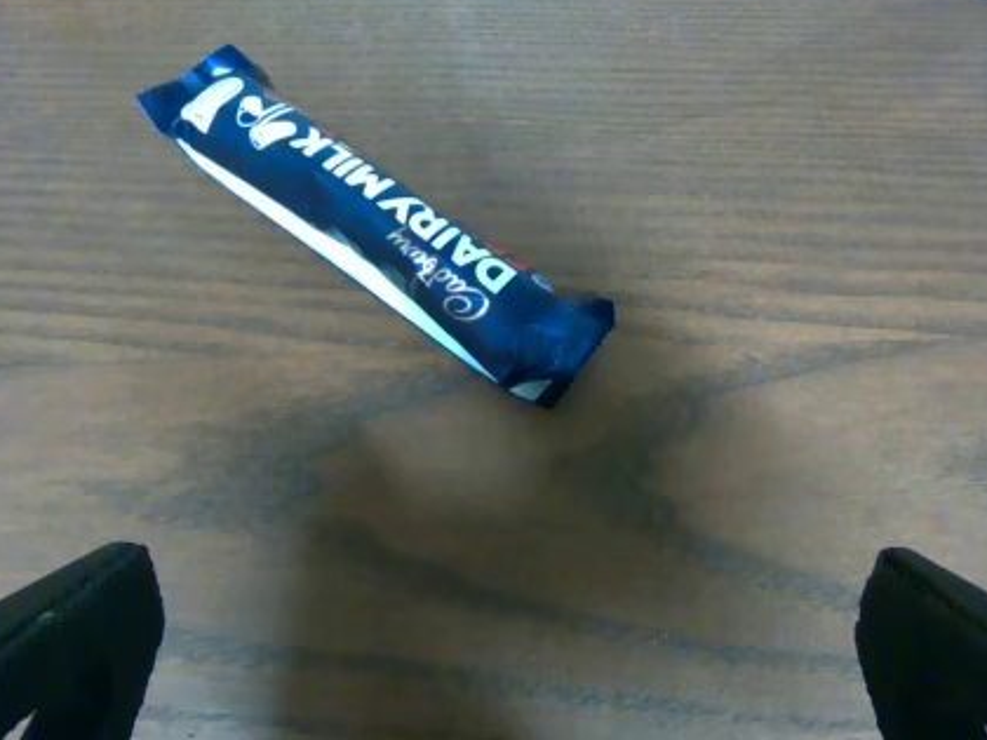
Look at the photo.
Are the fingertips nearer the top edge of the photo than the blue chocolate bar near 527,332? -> no
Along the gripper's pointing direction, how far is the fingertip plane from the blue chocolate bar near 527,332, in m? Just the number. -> 0.099
